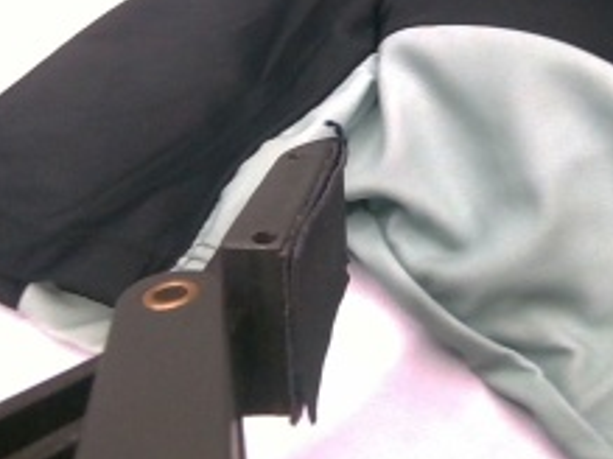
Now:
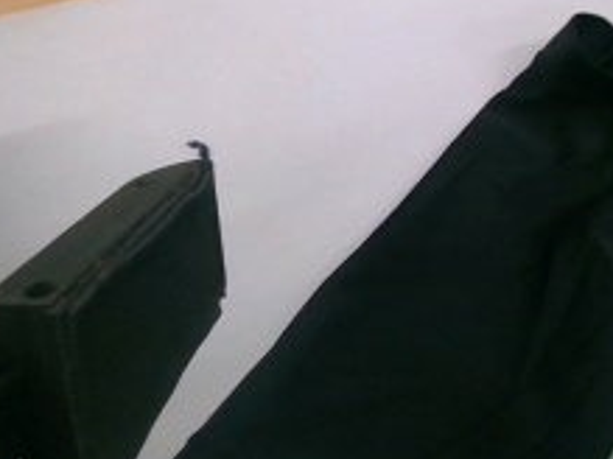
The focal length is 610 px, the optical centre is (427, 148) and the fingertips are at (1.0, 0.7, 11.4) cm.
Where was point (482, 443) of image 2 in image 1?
[206, 134]
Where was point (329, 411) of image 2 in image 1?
[53, 133]
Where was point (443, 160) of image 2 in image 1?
out of view
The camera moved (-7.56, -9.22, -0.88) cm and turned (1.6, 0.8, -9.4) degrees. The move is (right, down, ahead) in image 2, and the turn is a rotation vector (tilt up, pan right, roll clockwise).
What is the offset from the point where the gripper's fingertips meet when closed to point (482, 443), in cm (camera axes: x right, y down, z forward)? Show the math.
In image 1: (206, 134)
Lens distortion: small
With the camera's turn undone = (206, 134) rotated by (-1.6, -0.8, 9.4) degrees = (200, 114)
Disparity in y = 114 - 443 = -329 px
Pixels from centre = 114 - 148 = -34 px
Depth = (focal length * move down - pixels from centre * move ahead) / disparity = (610 * (-9.22) - (-34) * (-0.88)) / (-329) = (-5624.2 - 29.92) / (-329) = -5654.12 / (-329) = 17.2 cm
Right of the camera = (x - centre x) * depth / focal length = (482 - 427) * 17.2 / 610 = 1.6 cm
Down from the camera = (y - centre y) * depth / focal length = (443 - 148) * 17.2 / 610 = 8.3 cm
Offset = (right, down, depth) - fingertips = (1.6, 8.3, 17.2) - (1.0, 0.7, 11.4) = (0.6, 7.6, 5.8) cm
Would closing now pinch that exact spot? no
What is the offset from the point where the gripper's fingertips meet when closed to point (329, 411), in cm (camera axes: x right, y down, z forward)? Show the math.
In image 1: (53, 133)
Lens distortion: small
With the camera's turn undone = (53, 133) rotated by (-1.6, -0.8, 9.4) degrees = (48, 88)
Disparity in y = 88 - 411 = -323 px
Pixels from centre = 88 - 148 = -60 px
Depth = (focal length * move down - pixels from centre * move ahead) / disparity = (610 * (-9.22) - (-60) * (-0.88)) / (-323) = (-5624.2 - 52.8) / (-323) = -5677 / (-323) = 17.6 cm
Right of the camera = (x - centre x) * depth / focal length = (329 - 427) * 17.6 / 610 = -2.8 cm
Down from the camera = (y - centre y) * depth / focal length = (411 - 148) * 17.6 / 610 = 7.6 cm
Offset = (right, down, depth) - fingertips = (-2.8, 7.6, 17.6) - (1.0, 0.7, 11.4) = (-3.8, 6.9, 6.2) cm
Would closing now pinch that exact spot? no
